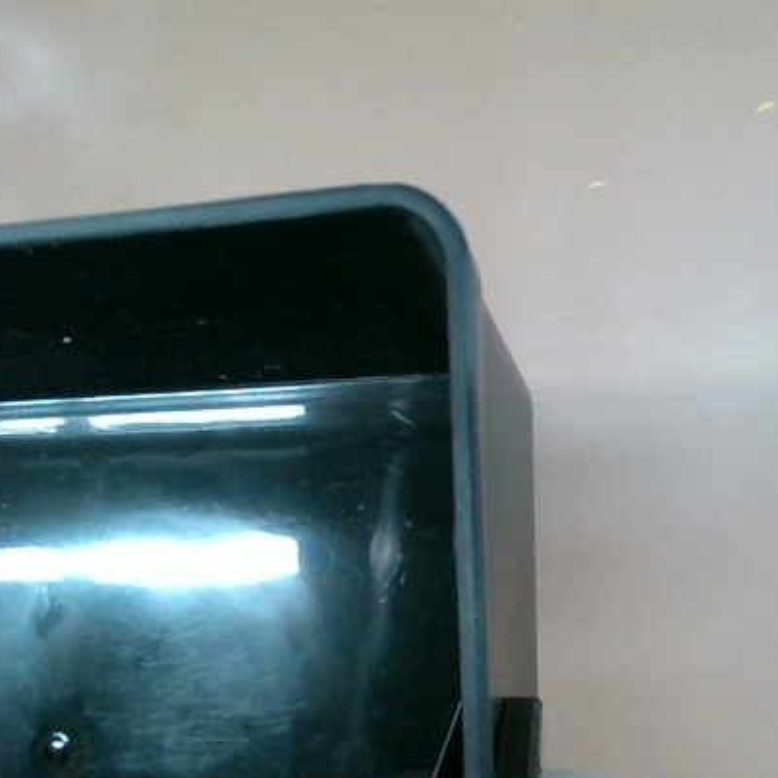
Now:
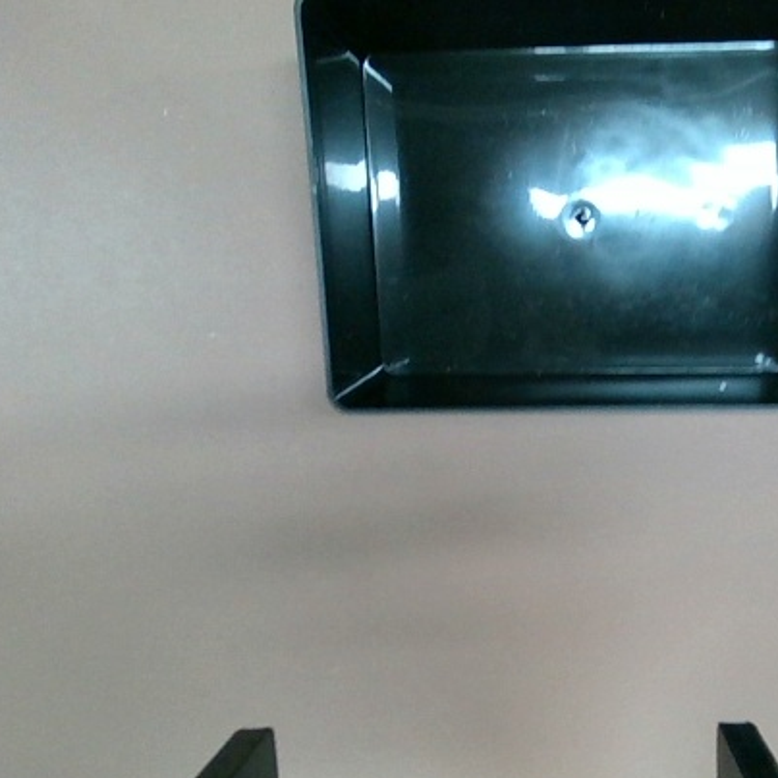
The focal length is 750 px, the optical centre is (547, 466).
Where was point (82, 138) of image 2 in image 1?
hidden
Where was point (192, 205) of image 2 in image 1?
hidden
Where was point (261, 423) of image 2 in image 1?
hidden
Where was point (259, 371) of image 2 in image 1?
hidden
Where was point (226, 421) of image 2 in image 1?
hidden
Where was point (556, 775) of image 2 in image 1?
out of view
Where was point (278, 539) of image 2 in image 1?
out of view
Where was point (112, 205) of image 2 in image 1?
hidden
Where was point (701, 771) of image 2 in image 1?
out of view
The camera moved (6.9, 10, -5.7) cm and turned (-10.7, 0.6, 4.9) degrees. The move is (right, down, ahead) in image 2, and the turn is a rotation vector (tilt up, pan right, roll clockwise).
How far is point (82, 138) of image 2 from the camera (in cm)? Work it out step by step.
In image 1: hidden, so can't triangulate
Depth ≈ 52.6 cm
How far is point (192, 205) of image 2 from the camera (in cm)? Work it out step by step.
In image 1: hidden, so can't triangulate
Depth ≈ 53.6 cm
